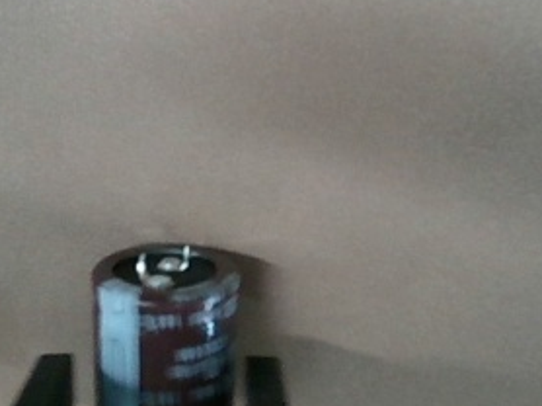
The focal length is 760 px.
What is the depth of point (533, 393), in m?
0.162
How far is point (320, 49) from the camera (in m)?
0.155
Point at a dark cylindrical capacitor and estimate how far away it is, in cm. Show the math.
Location: (164, 297)
Edge pixels: (98, 374), (232, 374)
Apparent span = 232 - 98 = 134 px
Real span ≈ 2.6 cm
Distance = focal length * real span / apparent span = 760 * 2.6 / 134 = 14.7 cm
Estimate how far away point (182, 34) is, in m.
0.159
